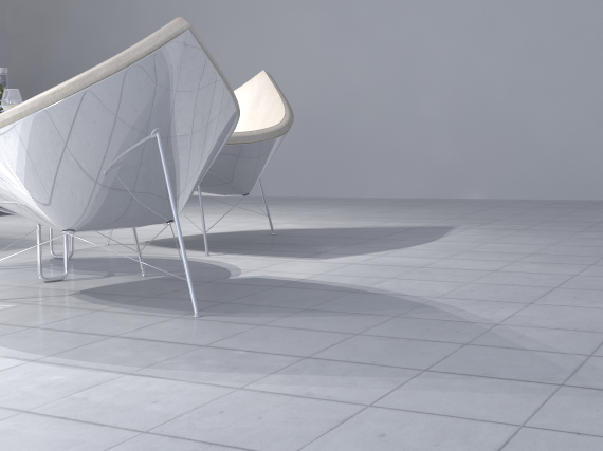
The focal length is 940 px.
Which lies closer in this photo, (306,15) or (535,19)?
(535,19)

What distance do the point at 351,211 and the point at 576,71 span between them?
5.87 feet

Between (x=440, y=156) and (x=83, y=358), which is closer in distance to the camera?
(x=83, y=358)

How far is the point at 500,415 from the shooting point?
4.96ft

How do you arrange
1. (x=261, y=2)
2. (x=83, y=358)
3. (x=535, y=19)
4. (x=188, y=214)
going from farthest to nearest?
(x=261, y=2), (x=535, y=19), (x=188, y=214), (x=83, y=358)

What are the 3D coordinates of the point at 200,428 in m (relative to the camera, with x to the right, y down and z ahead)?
(-0.16, 0.31, 1.46)

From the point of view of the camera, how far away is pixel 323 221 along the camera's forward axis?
4.98 metres

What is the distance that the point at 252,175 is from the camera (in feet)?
12.6

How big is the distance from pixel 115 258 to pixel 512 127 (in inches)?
138

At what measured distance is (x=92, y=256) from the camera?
3671 millimetres

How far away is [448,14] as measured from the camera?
6406 millimetres

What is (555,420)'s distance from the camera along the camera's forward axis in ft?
4.86

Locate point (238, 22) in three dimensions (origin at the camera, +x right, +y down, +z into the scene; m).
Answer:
(-0.49, -1.58, 7.19)

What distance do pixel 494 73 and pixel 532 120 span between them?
409 mm

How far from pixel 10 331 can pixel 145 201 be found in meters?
0.53

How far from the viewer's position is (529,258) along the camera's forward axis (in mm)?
3355

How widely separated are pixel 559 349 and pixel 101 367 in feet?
3.04

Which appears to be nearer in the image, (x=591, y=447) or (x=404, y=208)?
(x=591, y=447)

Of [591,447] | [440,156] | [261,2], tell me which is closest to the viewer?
[591,447]

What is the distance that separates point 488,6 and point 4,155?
182 inches

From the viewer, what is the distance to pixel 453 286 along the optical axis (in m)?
2.77

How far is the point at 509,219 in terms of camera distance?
192 inches

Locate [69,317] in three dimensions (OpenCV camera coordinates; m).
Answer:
(-0.59, 0.24, 2.40)
